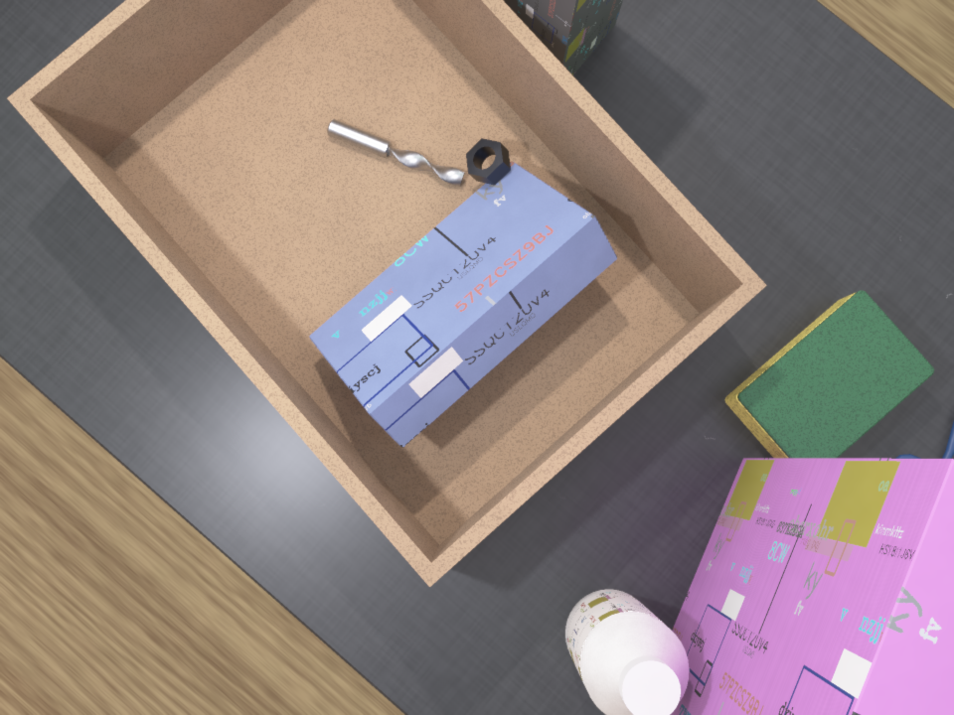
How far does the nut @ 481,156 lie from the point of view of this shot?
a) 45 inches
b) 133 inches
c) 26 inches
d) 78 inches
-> c
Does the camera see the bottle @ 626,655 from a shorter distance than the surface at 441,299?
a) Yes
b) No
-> a
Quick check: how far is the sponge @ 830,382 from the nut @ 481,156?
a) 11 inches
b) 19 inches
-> a
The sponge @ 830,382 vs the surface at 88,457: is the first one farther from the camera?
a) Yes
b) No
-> b
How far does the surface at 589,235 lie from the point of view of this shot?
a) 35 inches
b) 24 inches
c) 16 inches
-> b
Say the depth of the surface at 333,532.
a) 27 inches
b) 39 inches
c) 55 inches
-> a
